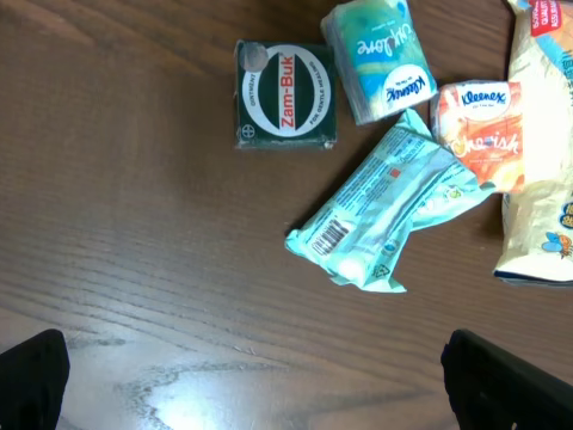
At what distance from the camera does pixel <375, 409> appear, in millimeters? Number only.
286
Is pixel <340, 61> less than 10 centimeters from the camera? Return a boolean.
False
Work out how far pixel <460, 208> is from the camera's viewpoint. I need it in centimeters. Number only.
25.0
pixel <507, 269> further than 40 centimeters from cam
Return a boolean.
False
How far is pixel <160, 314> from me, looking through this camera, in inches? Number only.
9.9
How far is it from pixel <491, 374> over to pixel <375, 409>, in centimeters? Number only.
23.5
